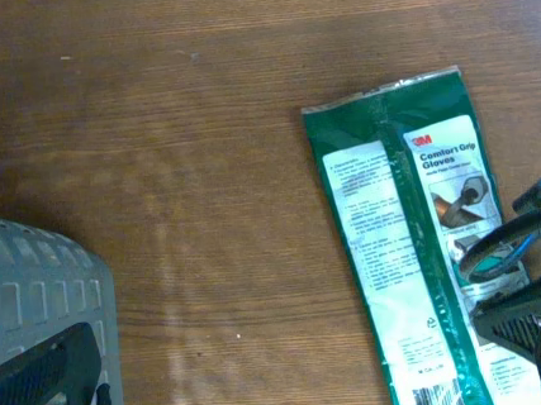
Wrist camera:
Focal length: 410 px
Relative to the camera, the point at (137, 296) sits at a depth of 14.6 inches.
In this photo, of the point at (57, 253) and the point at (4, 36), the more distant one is the point at (4, 36).
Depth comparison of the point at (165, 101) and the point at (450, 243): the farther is the point at (165, 101).
